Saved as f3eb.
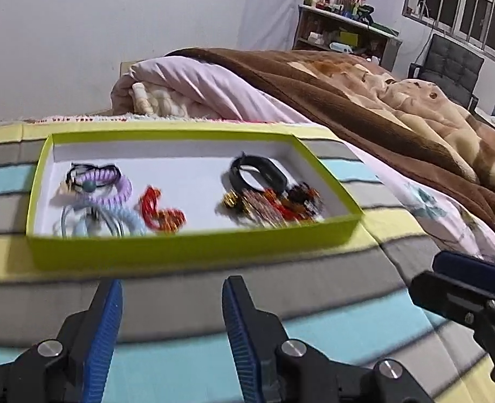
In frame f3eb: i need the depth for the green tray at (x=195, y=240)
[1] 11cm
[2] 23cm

[2] 23cm

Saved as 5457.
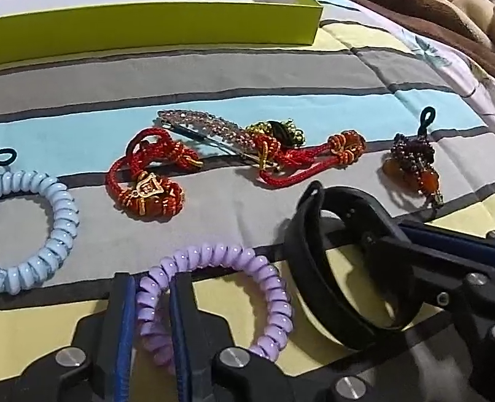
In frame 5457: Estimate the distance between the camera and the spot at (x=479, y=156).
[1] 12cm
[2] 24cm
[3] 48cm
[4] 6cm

[2] 24cm

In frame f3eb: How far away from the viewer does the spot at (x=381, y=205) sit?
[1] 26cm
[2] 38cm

[2] 38cm

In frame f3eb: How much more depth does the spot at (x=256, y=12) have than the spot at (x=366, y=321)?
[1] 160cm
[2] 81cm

[1] 160cm

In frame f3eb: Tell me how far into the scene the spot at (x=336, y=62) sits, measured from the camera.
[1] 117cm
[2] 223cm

[1] 117cm

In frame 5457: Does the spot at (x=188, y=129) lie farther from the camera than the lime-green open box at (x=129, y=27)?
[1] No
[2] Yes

[1] No

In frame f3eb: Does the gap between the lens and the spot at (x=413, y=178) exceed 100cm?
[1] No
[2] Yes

[1] No

